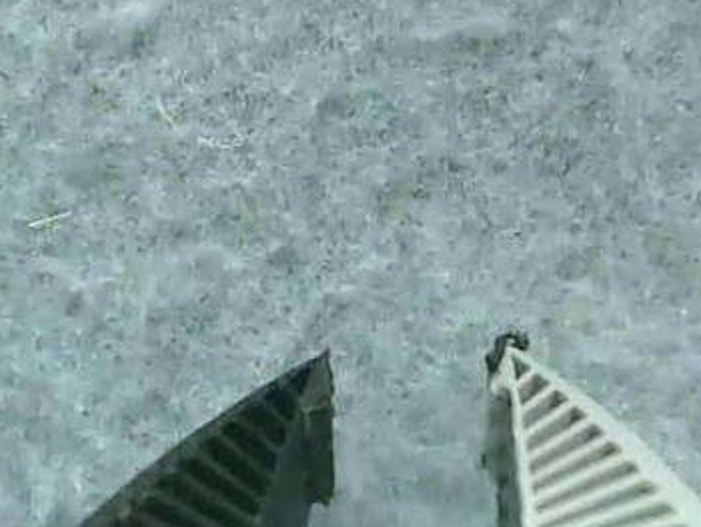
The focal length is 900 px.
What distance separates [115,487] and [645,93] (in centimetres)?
10.0

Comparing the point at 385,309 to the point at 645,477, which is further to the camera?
the point at 385,309

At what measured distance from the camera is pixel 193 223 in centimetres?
14.0

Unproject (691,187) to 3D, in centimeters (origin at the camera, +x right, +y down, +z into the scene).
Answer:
(5.1, -1.1, 13.3)

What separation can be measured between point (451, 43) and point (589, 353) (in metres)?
0.052

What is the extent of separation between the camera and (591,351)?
13.3cm

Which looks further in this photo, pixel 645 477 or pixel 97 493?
pixel 97 493

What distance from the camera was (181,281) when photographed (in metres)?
0.139

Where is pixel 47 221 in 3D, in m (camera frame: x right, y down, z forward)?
(-0.047, -0.007, 0.142)

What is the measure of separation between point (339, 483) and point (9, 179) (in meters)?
0.069

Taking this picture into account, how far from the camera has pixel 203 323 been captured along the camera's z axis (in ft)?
0.454

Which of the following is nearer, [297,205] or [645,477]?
[645,477]

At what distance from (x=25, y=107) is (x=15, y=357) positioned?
0.039 metres

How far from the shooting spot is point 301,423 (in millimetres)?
117

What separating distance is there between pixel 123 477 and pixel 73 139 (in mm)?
53

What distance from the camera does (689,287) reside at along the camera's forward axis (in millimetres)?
132

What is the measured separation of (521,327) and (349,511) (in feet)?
0.122

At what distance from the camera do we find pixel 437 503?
133mm

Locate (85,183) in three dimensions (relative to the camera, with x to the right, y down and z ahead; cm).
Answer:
(-4.1, -1.2, 14.2)

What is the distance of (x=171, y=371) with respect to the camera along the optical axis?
13.8cm

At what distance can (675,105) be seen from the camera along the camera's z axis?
13.4cm
